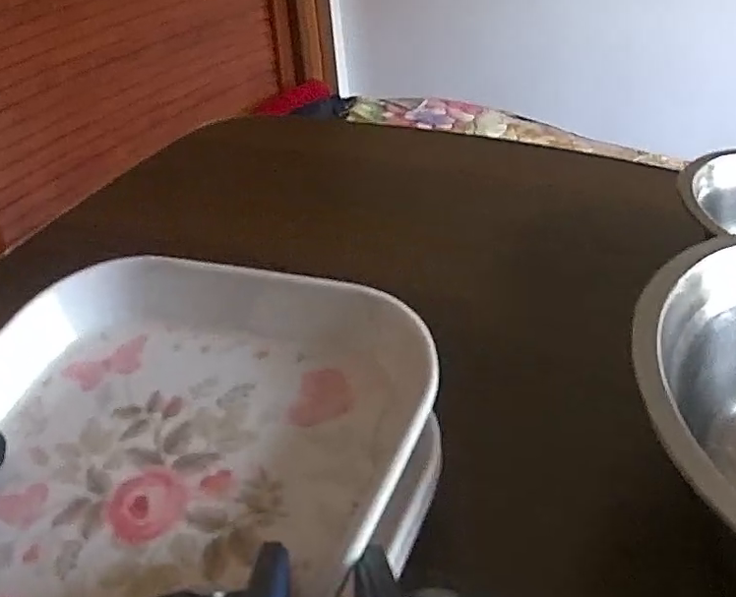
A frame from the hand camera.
Calculate the distance from the spot at x=276, y=250 to the spot at x=440, y=268. Measure in centimetres. Tell me briefly. -> Roughly 8.2 centimeters.
What's the distance to the spot at x=54, y=377 from the camera position, in centimetres? Tell me briefly. -> Maybe 18.9 centimeters.
What is the distance between the camera and the spot at x=440, y=268, in centimetres? Tell me briefly. -> Around 32.5 centimeters.
